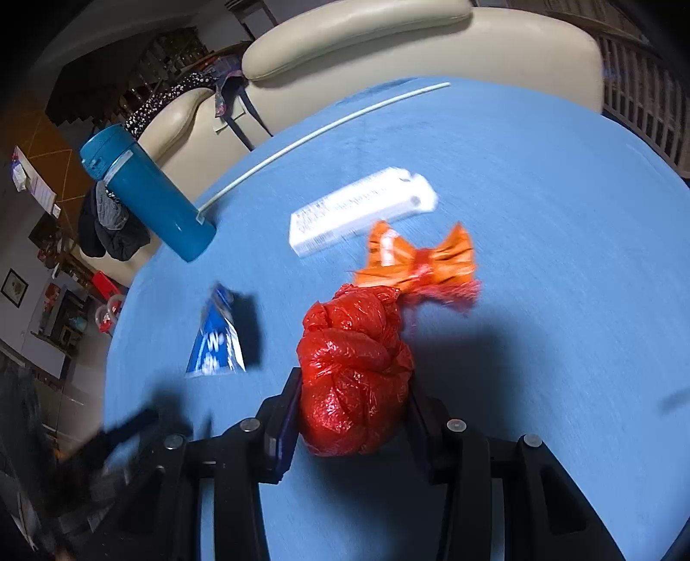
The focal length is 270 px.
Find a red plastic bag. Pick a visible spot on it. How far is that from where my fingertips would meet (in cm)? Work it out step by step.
Where the fingertips would meet: at (350, 377), depth ≈ 12.9 cm
Red plastic bag: at (355, 363), depth ≈ 9.5 cm
Ahead = object depth - fingertip depth = 9.5 - 12.9 = -3.4 cm
Right of the fingertips ≈ 0.2 cm
Down from the fingertips ≈ -1.5 cm
Straight-line distance = √(ahead² + right² + down²) = √((-3.4)² + 0.2² + (-1.5)²) = 3.7 cm
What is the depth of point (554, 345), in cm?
10.8
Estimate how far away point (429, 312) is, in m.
0.149
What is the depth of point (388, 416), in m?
0.089
